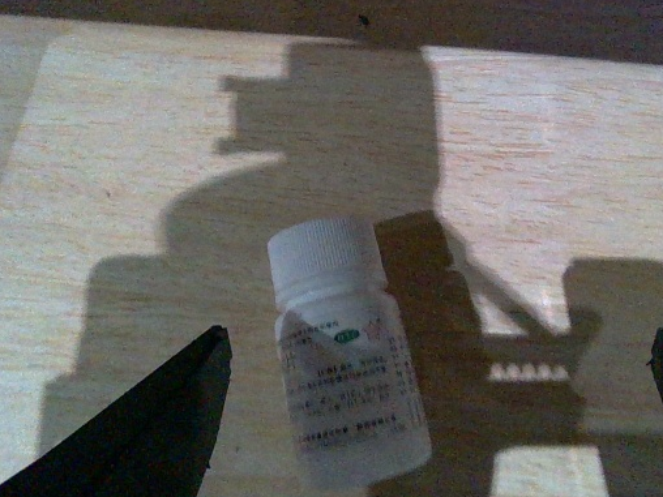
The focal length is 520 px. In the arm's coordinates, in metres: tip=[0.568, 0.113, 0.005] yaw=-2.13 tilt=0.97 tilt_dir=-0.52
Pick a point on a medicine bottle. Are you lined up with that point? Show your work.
Medicine bottle: pixel (356, 410)
Where the gripper would land if lowered vertically: (432, 379)
Gap right in the image ≈ -0.016 m
Gap up in the image ≈ -0.011 m
Image right, in the arm's axes = (cos(yaw), sin(yaw)) = (cos(-2.13), sin(-2.13)) = (-0.531, -0.848)
Image up, in the arm's axes = (-sin(yaw), cos(yaw)) = (0.848, -0.531)
Move = gap right × image right + gap up × image up = -0.016 × (-0.531, -0.848) + (-0.011) × (0.848, -0.531) = (-0.001, 0.019) m
Target = tip + move = (0.568, 0.113) + (-0.001, 0.019) = (0.567, 0.132) m
Length of the move = √((-0.001)² + 0.019²) = 0.019 m
Lined up (within 0.02 m)? 0.019 < 0.02, so yes
